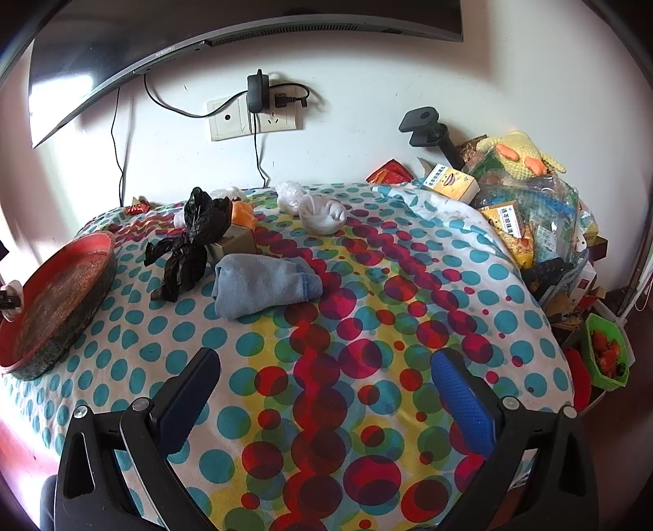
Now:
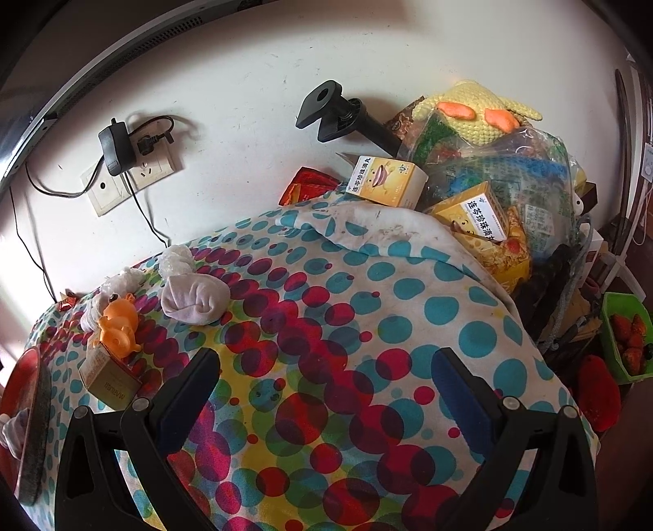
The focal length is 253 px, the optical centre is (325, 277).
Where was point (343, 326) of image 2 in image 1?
[421, 252]
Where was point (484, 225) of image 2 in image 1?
[508, 225]
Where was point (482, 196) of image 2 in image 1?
[511, 207]
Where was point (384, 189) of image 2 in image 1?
[452, 188]
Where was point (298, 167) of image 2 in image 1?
[389, 158]
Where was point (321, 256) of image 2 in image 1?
[404, 217]
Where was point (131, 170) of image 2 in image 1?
[260, 114]
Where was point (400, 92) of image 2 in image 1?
[471, 127]
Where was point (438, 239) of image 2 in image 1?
[481, 223]
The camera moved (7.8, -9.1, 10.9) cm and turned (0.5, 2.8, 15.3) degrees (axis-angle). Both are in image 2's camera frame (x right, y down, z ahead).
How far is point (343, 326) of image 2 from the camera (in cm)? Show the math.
In image 1: (421, 252)
Lens distortion: small
Corrected for the turn = (421, 252) rotated by (-0.5, -2.8, -15.3) degrees = (398, 232)
Parallax in y = 232 - 326 = -94 px
Pixels from centre = 232 - 277 = -45 px
Depth = (focal length * move down - pixels from centre * move ahead) / parallax = (253 * (-9.1) - (-45) * 10.9) / (-94) = (-2302.3 - (-490.5)) / (-94) = -1811.8 / (-94) = 19.3 cm
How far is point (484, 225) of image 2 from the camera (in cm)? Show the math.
In image 1: (508, 225)
Lens distortion: too large to triangulate
Depth by eye ≈ 19.7 cm
